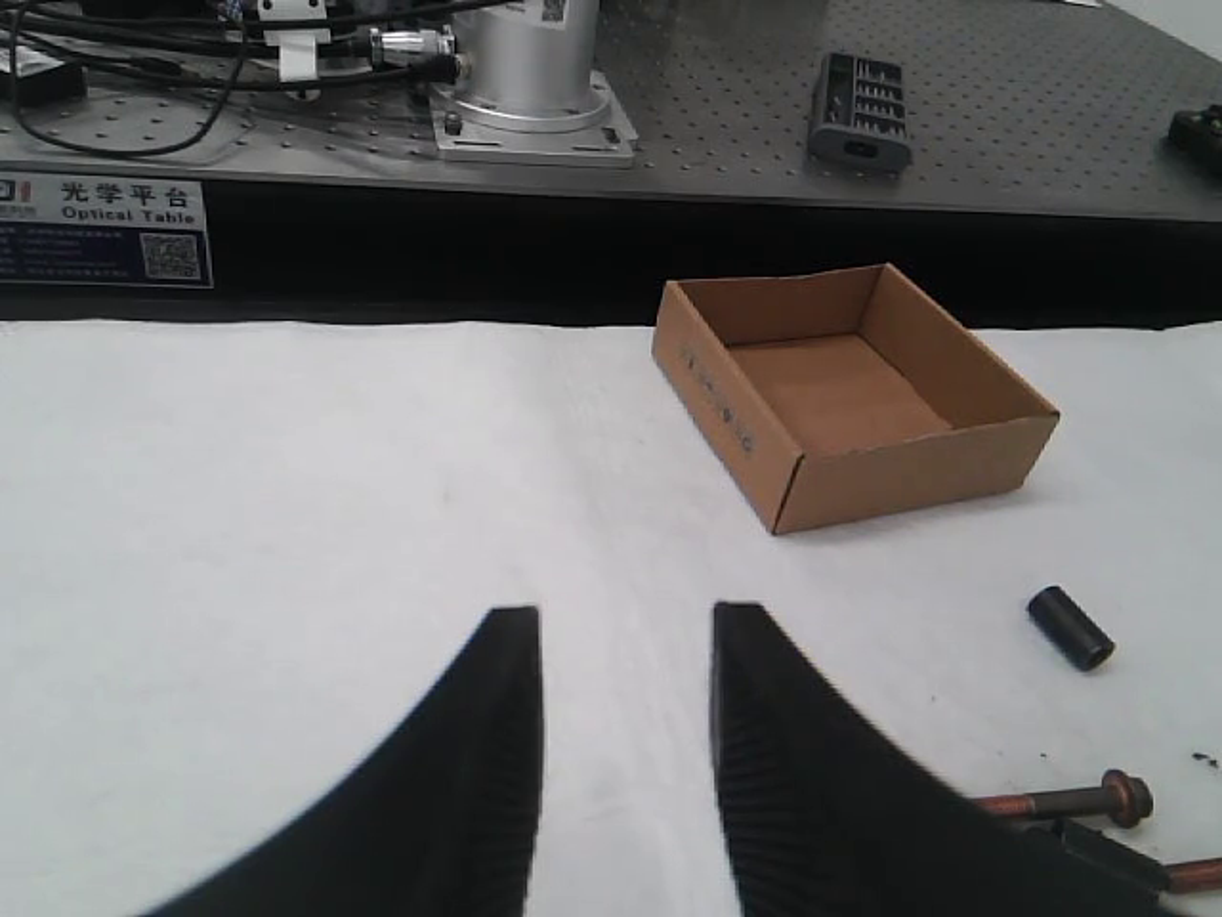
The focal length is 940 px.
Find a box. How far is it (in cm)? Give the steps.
Pixel: (917, 478)
Edges: (687, 411), (1028, 383)
Size in pixels = √((1028 - 687)² + (411 - 383)²) = 342 px
Actual size ≈ 17.2 cm
Distance from the camera = focal length · actual size / size in pixels = 940 · 17.2 / 342 = 47.3 cm
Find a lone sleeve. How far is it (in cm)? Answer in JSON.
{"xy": [1070, 627], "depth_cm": 40.5}
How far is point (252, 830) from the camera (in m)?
0.305
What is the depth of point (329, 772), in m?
0.323
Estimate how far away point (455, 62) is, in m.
0.599
